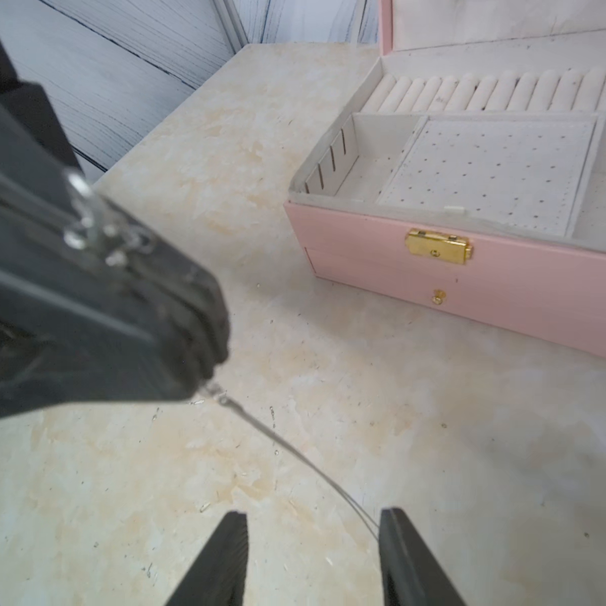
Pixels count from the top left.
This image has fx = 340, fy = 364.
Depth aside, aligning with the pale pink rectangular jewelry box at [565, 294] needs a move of 13 cm right and 2 cm up.
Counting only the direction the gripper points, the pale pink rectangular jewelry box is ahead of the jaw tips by 10 cm.
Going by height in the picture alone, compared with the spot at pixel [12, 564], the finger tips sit higher.
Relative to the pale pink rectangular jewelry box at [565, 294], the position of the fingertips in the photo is lower.
